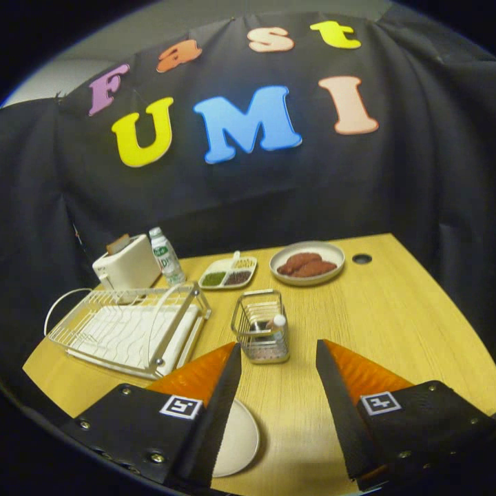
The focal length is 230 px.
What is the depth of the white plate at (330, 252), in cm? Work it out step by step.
Physical span ~ 19.8 cm
Opposite edges: (269, 263), (344, 263)
Span in the image = 344 - 269 = 75 px
Distance = focal length * physical span / span in the image = 230 * 19.8 / 75 = 60.7 cm
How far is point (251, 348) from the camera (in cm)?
31.8
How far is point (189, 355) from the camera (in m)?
0.344
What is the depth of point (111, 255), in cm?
51.4
